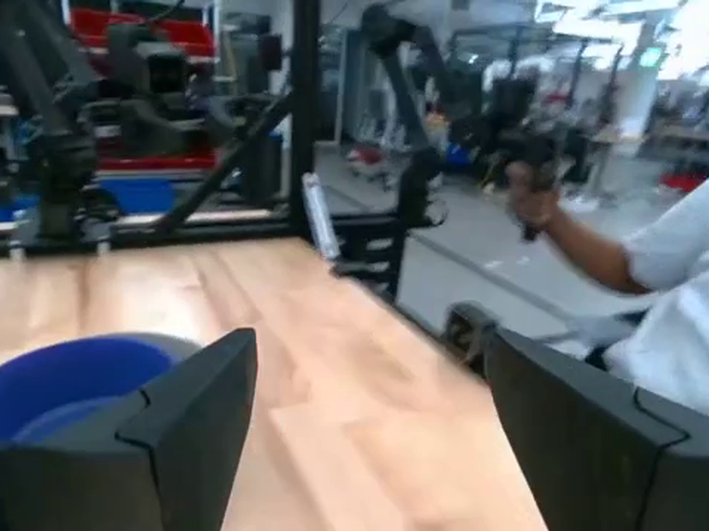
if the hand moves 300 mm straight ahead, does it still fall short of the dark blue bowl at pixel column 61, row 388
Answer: no
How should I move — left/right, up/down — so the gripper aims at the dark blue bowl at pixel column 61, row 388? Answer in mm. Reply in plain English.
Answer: Move the gripper 191 mm left and 128 mm down.
